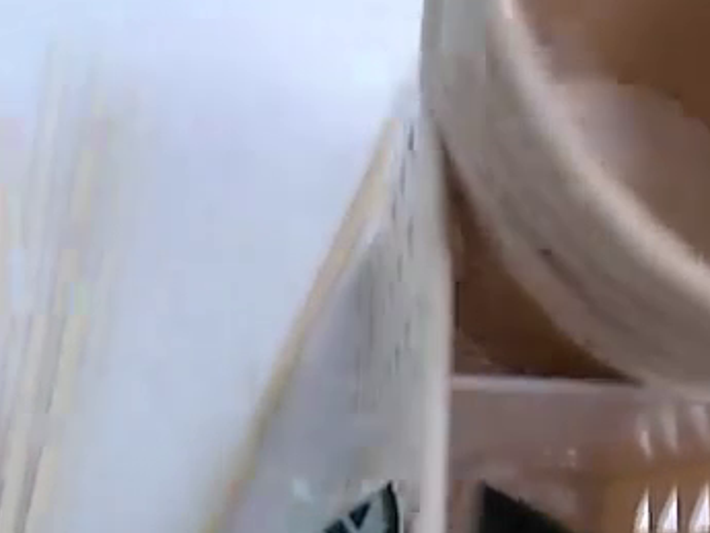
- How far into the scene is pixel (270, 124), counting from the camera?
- Maybe 30.3cm.
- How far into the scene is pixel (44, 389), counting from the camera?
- Maybe 28.8cm.
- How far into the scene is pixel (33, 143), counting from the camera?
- Maybe 31.4cm.
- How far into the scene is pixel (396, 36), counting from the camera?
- Maybe 30.5cm.
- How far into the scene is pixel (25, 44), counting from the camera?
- Maybe 32.7cm.
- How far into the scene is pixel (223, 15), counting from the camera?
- Maybe 31.8cm.
